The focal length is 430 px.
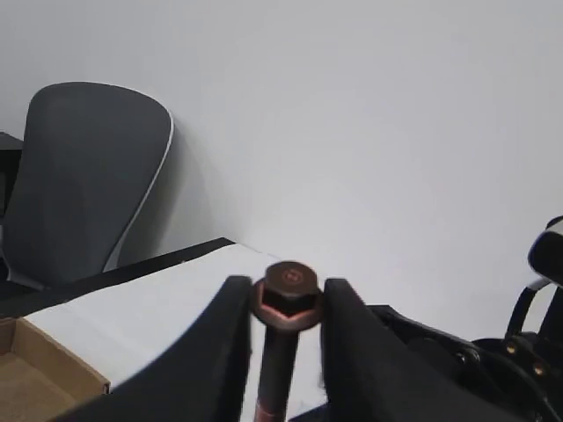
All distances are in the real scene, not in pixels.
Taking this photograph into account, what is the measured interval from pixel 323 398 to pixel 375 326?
484mm

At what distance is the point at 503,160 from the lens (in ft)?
1.971

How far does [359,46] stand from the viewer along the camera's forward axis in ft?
2.304

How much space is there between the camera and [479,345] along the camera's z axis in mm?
190

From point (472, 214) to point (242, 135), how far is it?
45.1 centimetres

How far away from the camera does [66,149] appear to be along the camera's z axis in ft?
3.380

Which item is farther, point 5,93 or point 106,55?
point 5,93

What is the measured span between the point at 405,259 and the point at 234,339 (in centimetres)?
65.8

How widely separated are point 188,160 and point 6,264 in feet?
2.031

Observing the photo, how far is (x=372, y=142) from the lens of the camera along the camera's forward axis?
0.711 metres

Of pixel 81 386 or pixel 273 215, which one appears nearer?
pixel 81 386

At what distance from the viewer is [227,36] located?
33.64 inches

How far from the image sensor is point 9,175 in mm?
1245

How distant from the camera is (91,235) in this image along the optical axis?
96.1 centimetres

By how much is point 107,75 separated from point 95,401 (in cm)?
112.2

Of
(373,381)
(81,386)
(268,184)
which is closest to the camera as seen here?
(373,381)

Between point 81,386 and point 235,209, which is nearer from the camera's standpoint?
point 81,386

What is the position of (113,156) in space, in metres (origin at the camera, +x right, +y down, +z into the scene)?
(-0.373, -0.080, 0.962)

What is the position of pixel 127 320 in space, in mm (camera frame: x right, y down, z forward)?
(-209, 173, 590)

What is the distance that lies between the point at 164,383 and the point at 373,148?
0.673 meters

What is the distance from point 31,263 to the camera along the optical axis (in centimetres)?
109.8

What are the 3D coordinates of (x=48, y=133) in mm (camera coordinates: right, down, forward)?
(-567, -143, 1065)

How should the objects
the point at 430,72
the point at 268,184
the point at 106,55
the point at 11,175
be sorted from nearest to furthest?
the point at 430,72, the point at 268,184, the point at 106,55, the point at 11,175
